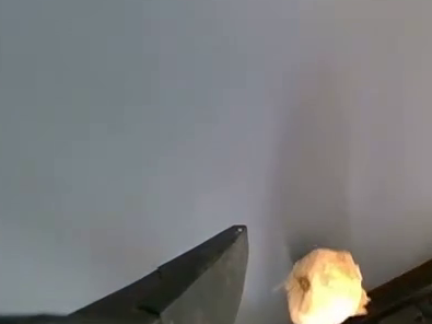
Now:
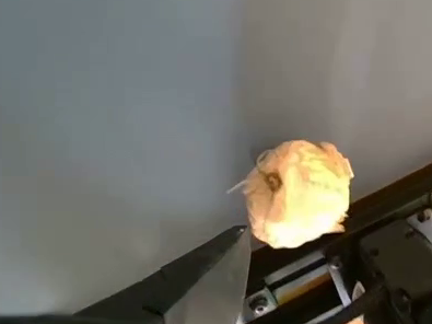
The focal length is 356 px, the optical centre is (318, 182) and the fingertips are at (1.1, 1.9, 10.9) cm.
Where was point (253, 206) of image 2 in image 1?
[290, 300]
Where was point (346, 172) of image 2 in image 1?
[356, 276]
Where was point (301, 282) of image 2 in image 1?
out of view
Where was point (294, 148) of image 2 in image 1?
[319, 258]
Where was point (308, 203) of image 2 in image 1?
[328, 300]
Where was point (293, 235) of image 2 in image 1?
out of view
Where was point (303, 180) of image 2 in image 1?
[324, 283]
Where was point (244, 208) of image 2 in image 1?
[285, 301]
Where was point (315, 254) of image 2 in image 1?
out of view
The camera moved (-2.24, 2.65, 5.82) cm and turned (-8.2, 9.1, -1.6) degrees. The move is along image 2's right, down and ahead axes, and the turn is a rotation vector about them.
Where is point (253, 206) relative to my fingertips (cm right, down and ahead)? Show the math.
Match in image 1: (290, 300)
Lens distortion: small
Without the rotation = (290, 300) rotated by (8.2, -9.1, 1.6) degrees = (231, 246)
Disparity in y = 246 - 206 = 40 px
Pixels from centre = 246 - 182 = 64 px
Depth = (focal length * move down - pixels from centre * move ahead) / disparity = (356 * 2.65 - 64 * 5.82) / 40 = (943.4 - 372.48) / 40 = 570.92 / 40 = 14.3 cm
Right of the camera = (x - centre x) * depth / focal length = (253 - 318) * 14.3 / 356 = -2.6 cm
Down from the camera = (y - centre y) * depth / focal length = (206 - 182) * 14.3 / 356 = 1.0 cm
From the fingertips = (right, down, depth) - fingertips = (-2.6, 1.0, 14.3) - (1.1, 1.9, 10.9) = (-3.7, -0.9, 3.4) cm
Between the fingers? no
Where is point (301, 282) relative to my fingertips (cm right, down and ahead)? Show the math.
Match in image 1: out of view, so can't triangulate
Estimated depth ≈ 19.3 cm
Right of the camera = (x - centre x) * depth / focal length = (301 - 318) * 19.3 / 356 = -0.9 cm
Down from the camera = (y - centre y) * depth / focal length = (282 - 182) * 19.3 / 356 = 5.4 cm
From the fingertips = (right, down, depth) - fingertips = (-0.9, 5.4, 19.3) - (1.1, 1.9, 10.9) = (-2.0, 3.5, 8.4) cm
Between the fingers? no
